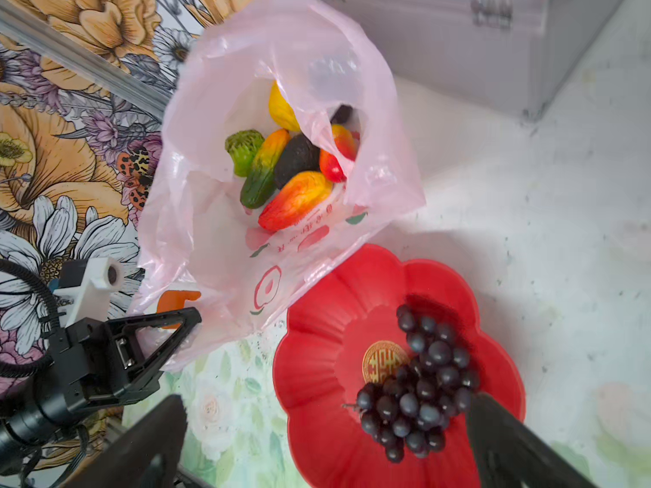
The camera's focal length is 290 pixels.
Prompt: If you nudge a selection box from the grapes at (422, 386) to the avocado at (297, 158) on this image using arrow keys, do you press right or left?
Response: left

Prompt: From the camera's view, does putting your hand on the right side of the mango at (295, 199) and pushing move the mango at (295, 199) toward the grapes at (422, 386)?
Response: no

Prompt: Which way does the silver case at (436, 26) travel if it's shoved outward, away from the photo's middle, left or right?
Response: right

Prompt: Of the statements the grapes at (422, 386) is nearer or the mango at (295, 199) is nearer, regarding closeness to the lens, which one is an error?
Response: the mango is nearer

